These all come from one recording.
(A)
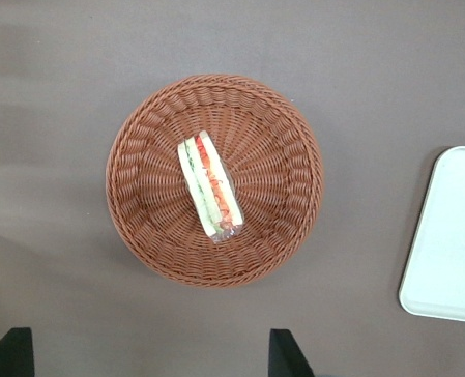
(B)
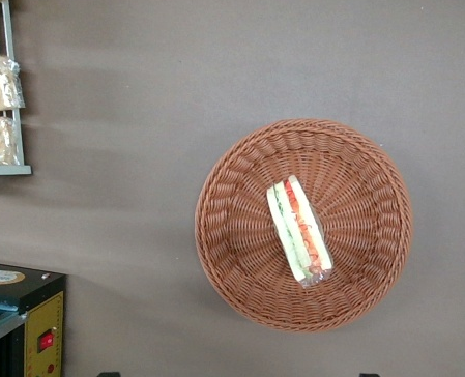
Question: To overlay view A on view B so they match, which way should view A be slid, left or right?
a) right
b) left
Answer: a)

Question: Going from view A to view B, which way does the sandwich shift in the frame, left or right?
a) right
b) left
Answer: a)

